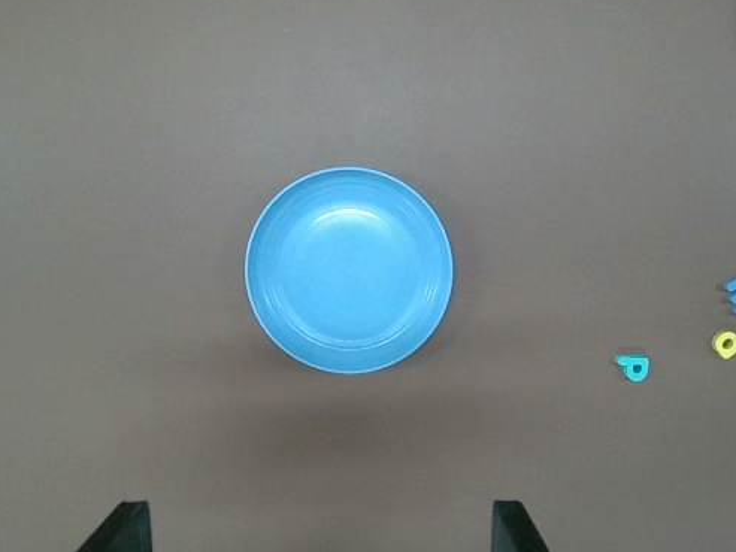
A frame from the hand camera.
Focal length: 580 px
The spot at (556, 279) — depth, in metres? It's about 0.578 metres away.
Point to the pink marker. I can't answer that: there isn't a pink marker in the photo.
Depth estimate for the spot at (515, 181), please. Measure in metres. 0.566 metres, roughly.
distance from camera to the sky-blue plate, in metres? Depth: 0.566 metres.
